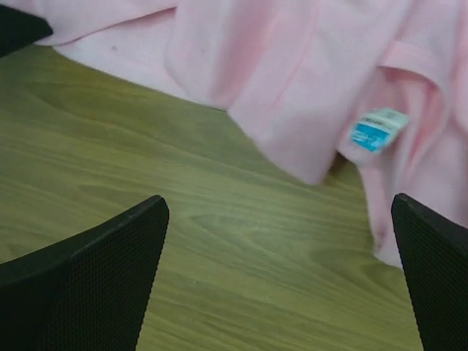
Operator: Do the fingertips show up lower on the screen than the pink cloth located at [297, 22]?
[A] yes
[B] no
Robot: A
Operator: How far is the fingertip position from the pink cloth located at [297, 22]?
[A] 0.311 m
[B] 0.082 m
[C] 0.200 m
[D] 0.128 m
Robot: D
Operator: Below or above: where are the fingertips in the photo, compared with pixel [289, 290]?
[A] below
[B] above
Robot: B
